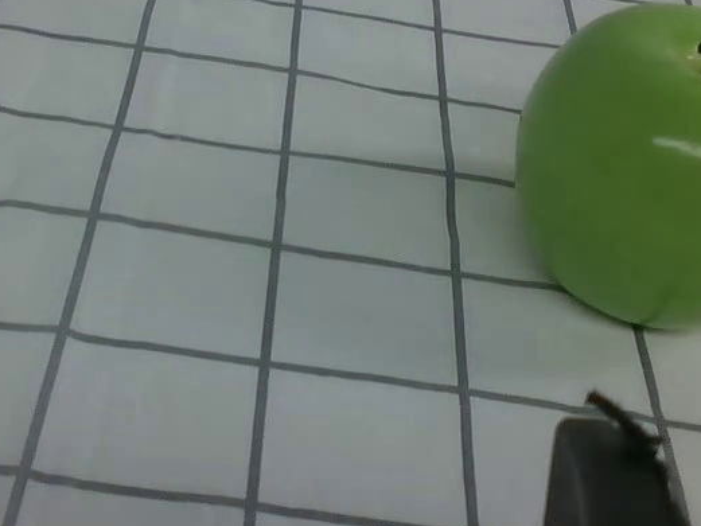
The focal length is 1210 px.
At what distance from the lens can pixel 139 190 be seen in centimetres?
31.3

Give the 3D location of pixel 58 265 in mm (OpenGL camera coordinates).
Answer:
(-70, -1, -288)

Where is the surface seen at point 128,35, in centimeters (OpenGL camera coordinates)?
(-6.7, 6.9, -36.0)

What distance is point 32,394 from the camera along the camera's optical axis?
0.260m

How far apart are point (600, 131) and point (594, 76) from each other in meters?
0.013

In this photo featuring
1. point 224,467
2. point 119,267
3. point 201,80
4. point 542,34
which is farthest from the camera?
point 542,34

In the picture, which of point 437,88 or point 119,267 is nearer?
point 119,267

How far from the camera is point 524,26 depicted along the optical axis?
409 mm

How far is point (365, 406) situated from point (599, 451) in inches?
6.73

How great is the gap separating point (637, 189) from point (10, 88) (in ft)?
0.560

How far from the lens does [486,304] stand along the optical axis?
1.015 feet

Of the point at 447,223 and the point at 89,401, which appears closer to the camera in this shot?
the point at 89,401

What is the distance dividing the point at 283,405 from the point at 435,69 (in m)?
0.148

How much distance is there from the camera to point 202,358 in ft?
0.909

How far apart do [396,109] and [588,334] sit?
0.093 meters

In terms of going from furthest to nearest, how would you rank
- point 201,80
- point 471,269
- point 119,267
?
1. point 201,80
2. point 471,269
3. point 119,267

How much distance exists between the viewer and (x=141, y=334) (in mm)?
278

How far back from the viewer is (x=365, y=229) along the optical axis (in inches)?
12.59

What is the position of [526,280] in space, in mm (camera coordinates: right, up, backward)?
(45, -4, -318)

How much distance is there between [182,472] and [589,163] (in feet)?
0.375

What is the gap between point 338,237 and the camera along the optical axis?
315 millimetres

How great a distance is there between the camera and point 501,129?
36.4 cm

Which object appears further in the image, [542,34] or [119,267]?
[542,34]
